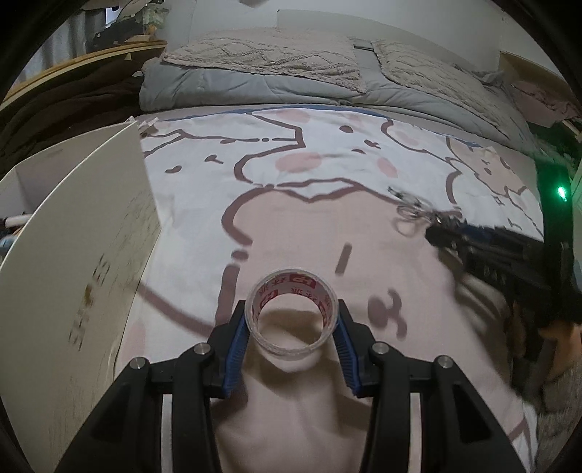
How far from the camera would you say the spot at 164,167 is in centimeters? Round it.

Close to 28cm.

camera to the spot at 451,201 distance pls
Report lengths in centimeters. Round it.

I'd estimate 24cm.

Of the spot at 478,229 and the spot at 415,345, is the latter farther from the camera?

No.

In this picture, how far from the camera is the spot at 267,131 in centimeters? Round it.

Depth: 34cm.

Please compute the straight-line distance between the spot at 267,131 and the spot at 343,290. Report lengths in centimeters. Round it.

30cm or so.

